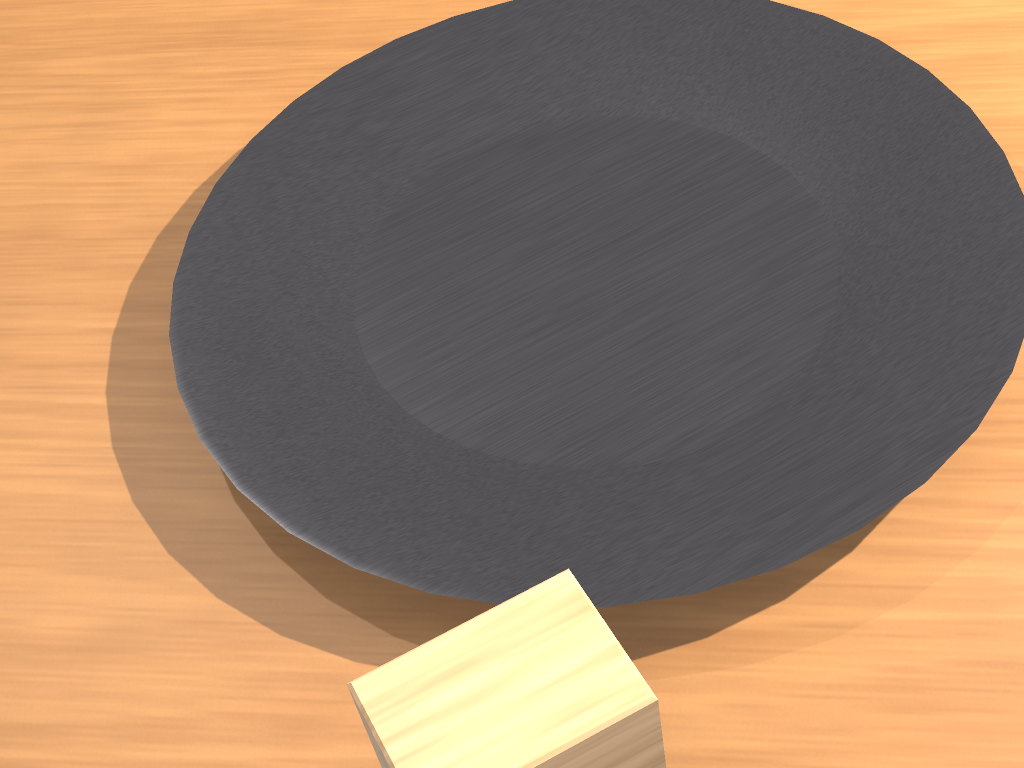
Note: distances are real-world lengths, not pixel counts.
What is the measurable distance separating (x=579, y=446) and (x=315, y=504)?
3.02 inches

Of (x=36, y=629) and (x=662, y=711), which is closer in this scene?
(x=662, y=711)

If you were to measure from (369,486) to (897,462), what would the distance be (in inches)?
5.66

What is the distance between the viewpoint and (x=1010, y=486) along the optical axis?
42.0cm

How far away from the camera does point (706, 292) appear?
47.6cm

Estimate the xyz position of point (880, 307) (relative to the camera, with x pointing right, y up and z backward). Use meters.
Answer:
(0.108, 0.023, -0.457)

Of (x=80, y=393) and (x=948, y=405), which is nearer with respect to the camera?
(x=948, y=405)

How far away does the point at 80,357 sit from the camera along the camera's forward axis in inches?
19.63

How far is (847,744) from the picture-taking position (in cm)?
37.7

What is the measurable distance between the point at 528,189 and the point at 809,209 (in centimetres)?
9.3

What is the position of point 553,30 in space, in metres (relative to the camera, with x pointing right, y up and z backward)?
(0.015, 0.126, -0.554)

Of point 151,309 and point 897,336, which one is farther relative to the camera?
point 151,309

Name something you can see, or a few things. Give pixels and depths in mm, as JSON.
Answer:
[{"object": "plate", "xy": [601, 297], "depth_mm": 480}]

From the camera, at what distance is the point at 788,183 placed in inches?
19.77

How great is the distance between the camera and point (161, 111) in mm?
577

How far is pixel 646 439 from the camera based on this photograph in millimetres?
442

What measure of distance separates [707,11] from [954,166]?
11.4 centimetres

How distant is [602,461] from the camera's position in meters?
0.44
